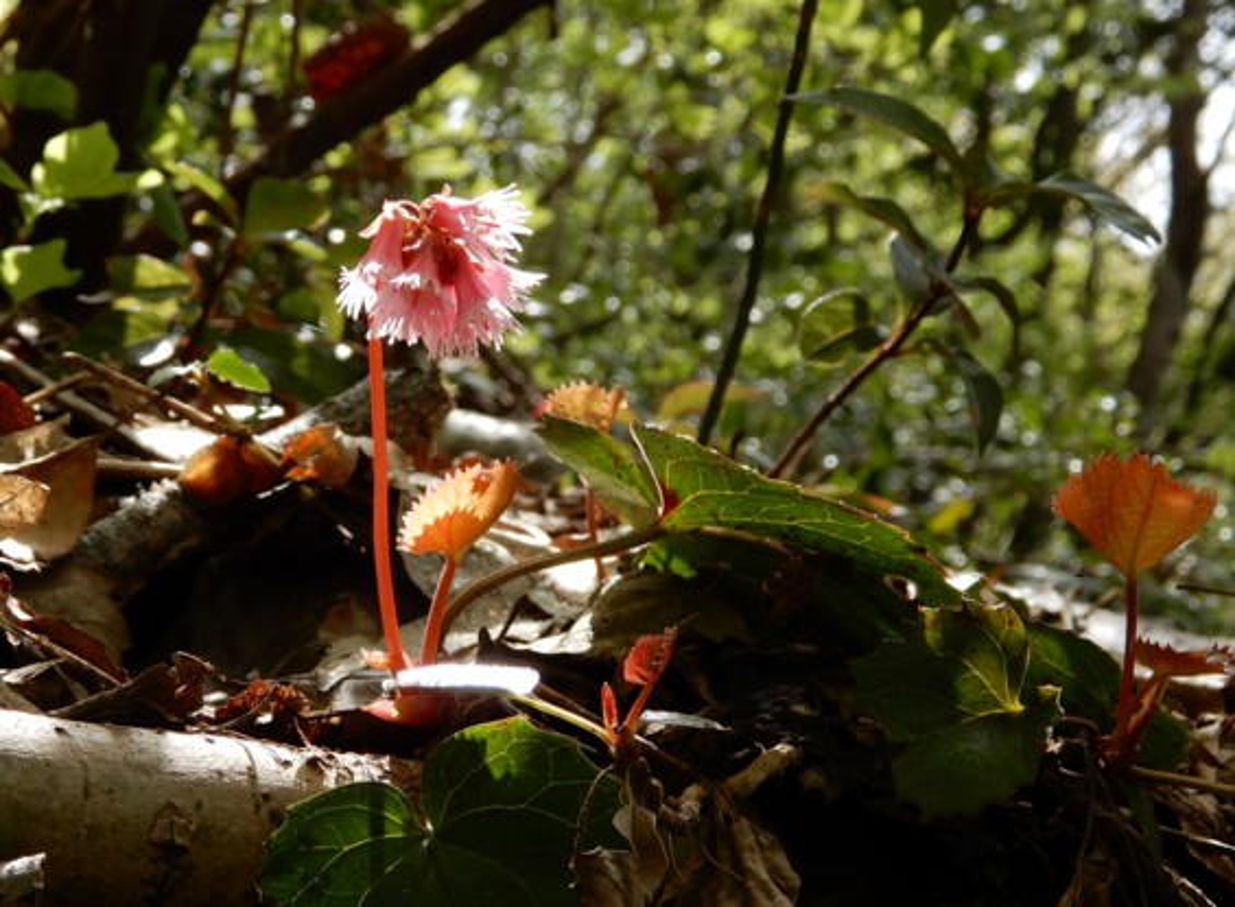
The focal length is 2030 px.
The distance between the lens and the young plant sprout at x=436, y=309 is 16.6 inches.
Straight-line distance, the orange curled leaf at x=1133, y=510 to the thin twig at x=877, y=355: 6.2 inches.
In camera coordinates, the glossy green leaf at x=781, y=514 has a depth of 17.6 inches.
